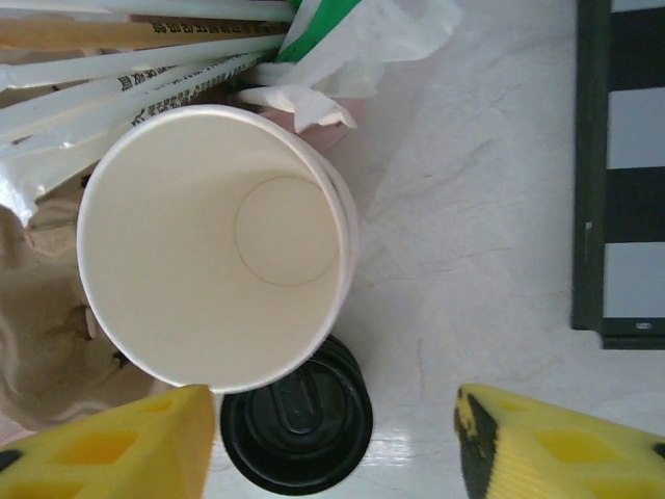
Operator: Estimate depth: the spot at (563, 224). In cm, please. Round it. Return JSON.
Robot: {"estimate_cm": 26}
Operator: Between the spot at (153, 212) and the spot at (367, 261), what's closest to the camera? Return JSON.
Robot: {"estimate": "spot at (153, 212)"}
Operator: What's the camera depth reading for the spot at (594, 174)? In cm, please. Round it. Return JSON.
Robot: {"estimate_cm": 23}
Operator: Find out if the spot at (594, 179) is farther than 14 centimetres from the camera
Return JSON.
Robot: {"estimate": true}
Operator: What distance is the spot at (77, 301) from the camera at? In cm, please. Round it. Return JSON.
Robot: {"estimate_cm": 25}
Operator: does the camera sit more than 10 centimetres from the spot at (441, 216)
Return JSON.
Robot: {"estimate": true}
